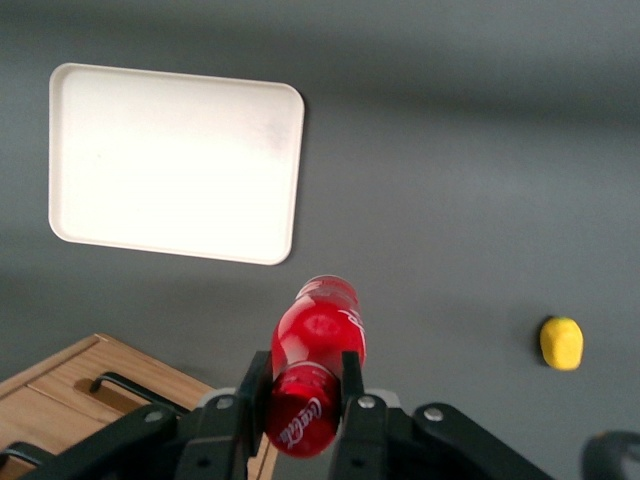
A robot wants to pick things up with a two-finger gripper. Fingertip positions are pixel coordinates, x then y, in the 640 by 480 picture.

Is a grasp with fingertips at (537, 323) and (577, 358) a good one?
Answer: Yes

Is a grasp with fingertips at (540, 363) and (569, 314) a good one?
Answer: Yes

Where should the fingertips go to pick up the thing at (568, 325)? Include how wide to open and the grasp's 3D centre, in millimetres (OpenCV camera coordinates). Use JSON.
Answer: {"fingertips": [[530, 346], [583, 333]], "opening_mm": 80, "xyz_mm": [355, 152, 584]}

